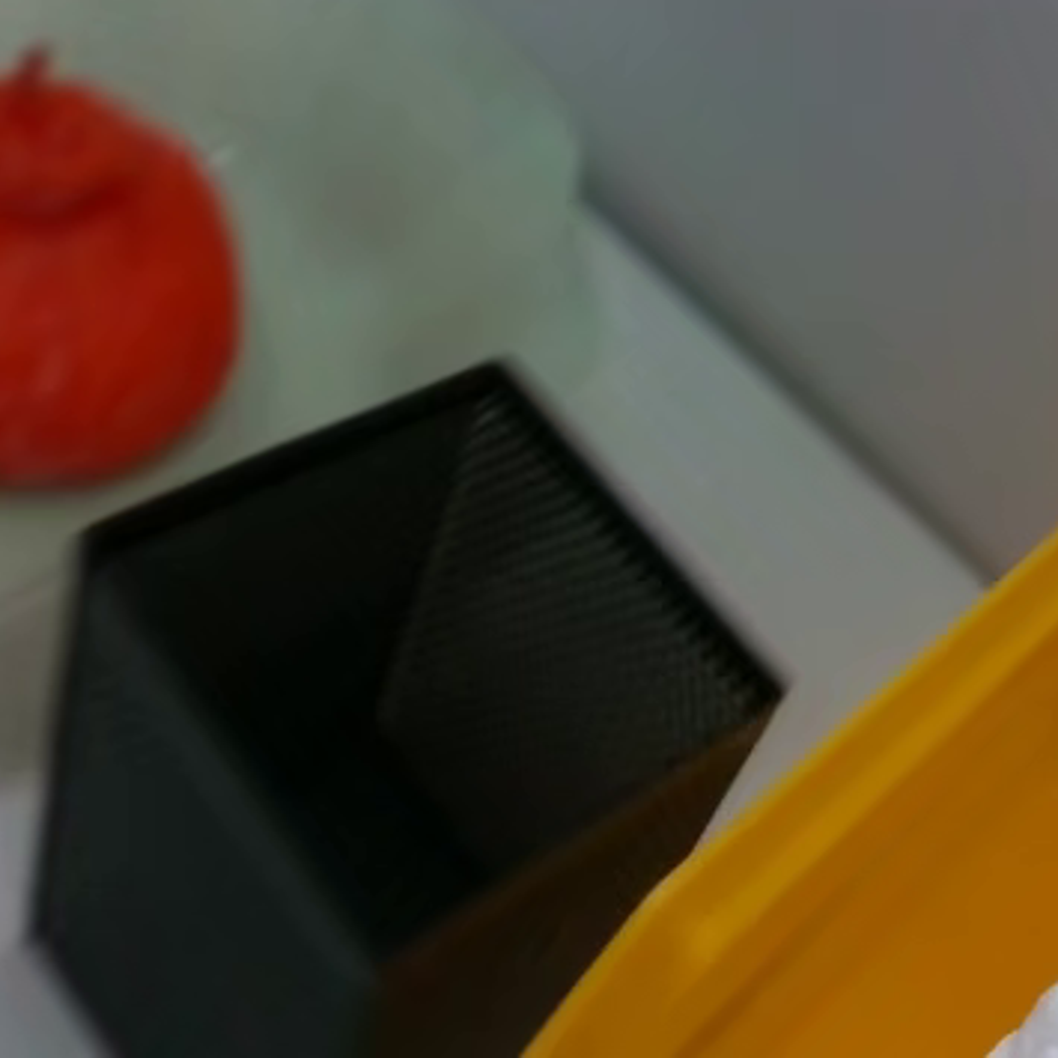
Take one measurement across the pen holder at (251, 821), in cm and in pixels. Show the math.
True size ≈ 12.2 cm
Opposite edges: (72, 994), (627, 510)
Size in pixels = √((627 - 72)² + (994 - 510)²) = 736 px
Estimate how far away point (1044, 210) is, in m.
0.41
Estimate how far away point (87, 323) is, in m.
0.34
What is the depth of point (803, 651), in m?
0.41
